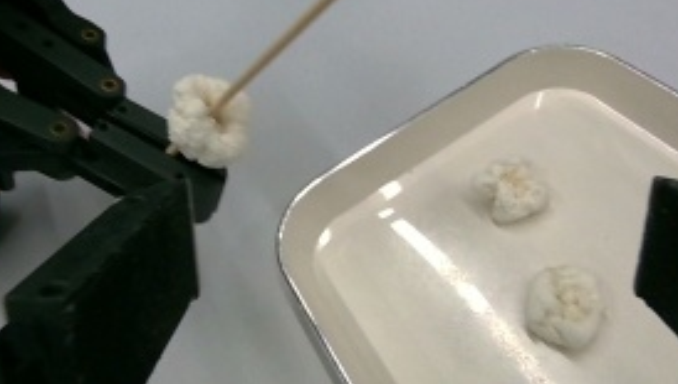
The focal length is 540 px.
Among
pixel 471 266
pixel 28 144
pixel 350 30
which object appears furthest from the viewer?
pixel 350 30

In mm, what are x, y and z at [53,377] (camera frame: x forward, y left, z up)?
(65, 33, -21)

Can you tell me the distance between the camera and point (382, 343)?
0.583 ft

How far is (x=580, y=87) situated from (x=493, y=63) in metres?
0.04

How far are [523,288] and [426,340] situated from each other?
36 mm

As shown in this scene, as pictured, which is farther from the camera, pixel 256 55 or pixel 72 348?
pixel 256 55

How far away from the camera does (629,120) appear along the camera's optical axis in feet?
0.66

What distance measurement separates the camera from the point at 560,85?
0.716 ft

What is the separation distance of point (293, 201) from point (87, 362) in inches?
5.38

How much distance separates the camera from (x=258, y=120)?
265 millimetres

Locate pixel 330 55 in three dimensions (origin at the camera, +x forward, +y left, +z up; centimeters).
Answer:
(28.0, 0.4, 7.2)

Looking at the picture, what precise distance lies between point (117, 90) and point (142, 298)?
0.11 m

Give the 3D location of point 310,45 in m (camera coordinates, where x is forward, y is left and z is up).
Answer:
(0.290, 0.015, 0.079)

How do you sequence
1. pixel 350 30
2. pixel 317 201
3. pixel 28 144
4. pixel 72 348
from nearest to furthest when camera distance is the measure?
1. pixel 72 348
2. pixel 28 144
3. pixel 317 201
4. pixel 350 30

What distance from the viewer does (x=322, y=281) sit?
0.20 m

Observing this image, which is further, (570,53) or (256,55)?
(256,55)

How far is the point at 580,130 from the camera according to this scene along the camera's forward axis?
20.5 centimetres

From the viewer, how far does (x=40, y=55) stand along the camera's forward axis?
0.547 feet

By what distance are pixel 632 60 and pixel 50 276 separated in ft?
0.76

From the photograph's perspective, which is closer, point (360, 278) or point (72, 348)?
point (72, 348)

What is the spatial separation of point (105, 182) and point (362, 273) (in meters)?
0.09

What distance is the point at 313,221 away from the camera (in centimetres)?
20.7

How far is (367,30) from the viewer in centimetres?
28.5
